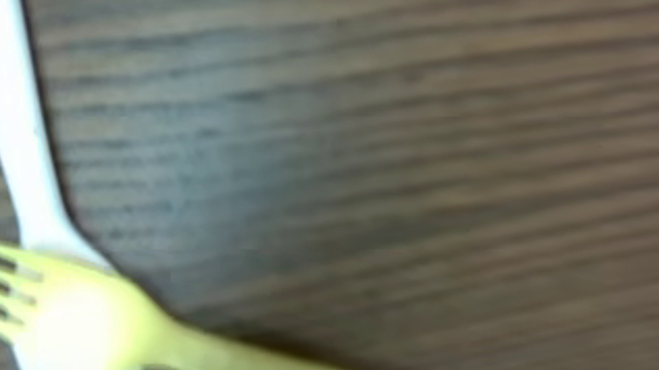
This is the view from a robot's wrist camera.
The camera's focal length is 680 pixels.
Camera-to-spot at pixel [578, 219] range, in mm? Leave out the unit.
196
Find out if the spot at pixel [593, 321] is farther than 300 mm from the camera
Yes or no?
no
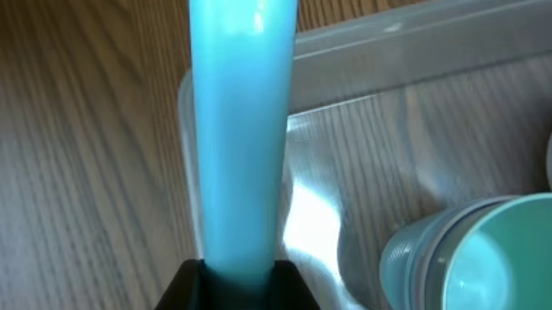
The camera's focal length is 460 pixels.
Camera-to-spot at pixel [313, 41] range, in mm? Leave out the unit.
189
Find out if the spot at pixel [262, 48] is farther than 30 mm from the camera
Yes or no?
yes
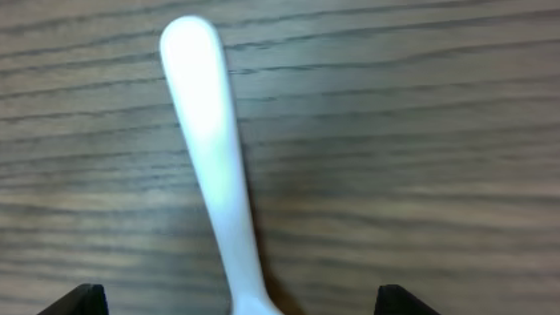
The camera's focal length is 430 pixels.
Camera-to-spot at pixel [248, 39] range, in mm? Leave out the unit.
159
Find out if the spot at pixel [103, 233] is farther than 100 mm from the camera
Yes or no?
yes
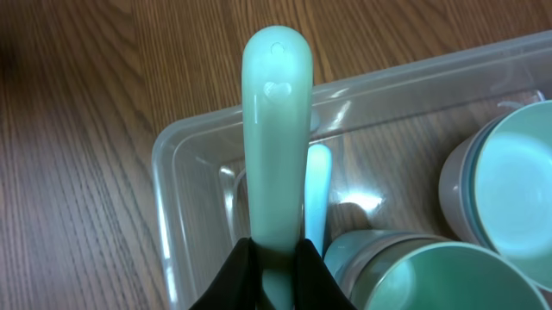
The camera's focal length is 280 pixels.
Camera-to-spot at pixel [97, 44] range, in mm? Leave out the unit.
256
Find out if the spot at pixel [490, 209] is farther than 500 mm from the camera
Yes or no?
no
